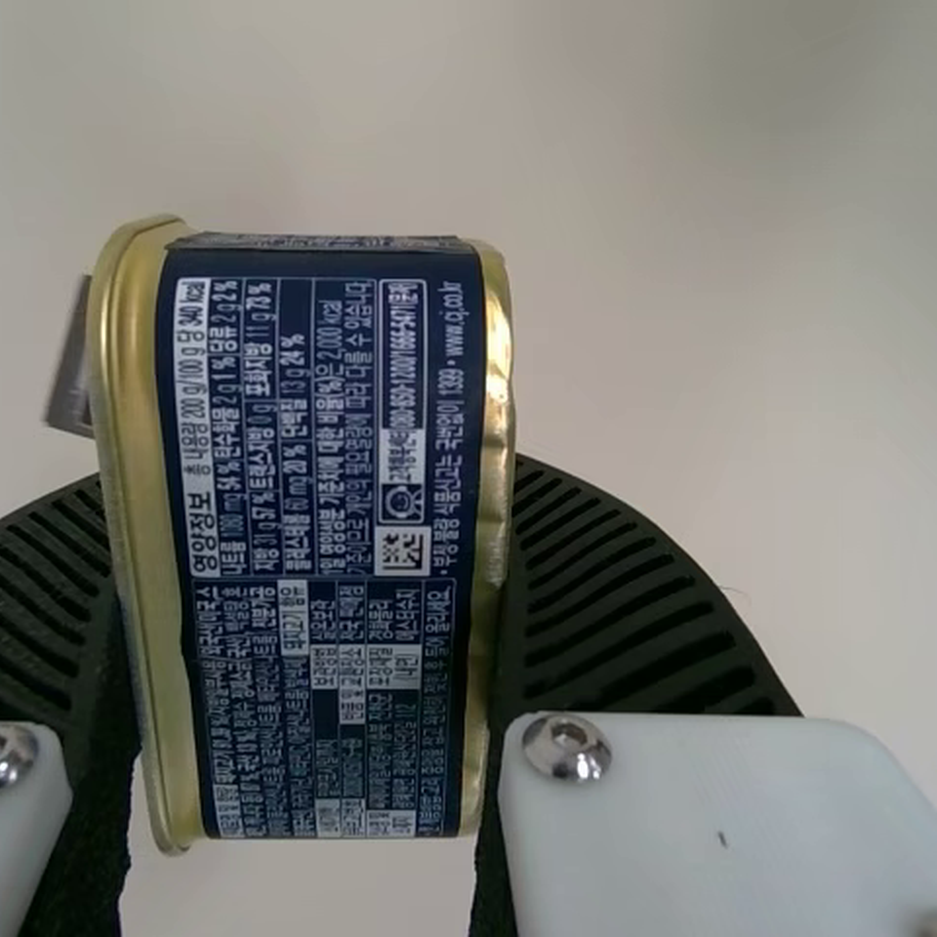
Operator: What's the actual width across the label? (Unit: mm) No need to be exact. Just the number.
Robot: 36
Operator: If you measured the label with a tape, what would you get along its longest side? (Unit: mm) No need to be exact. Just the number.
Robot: 82
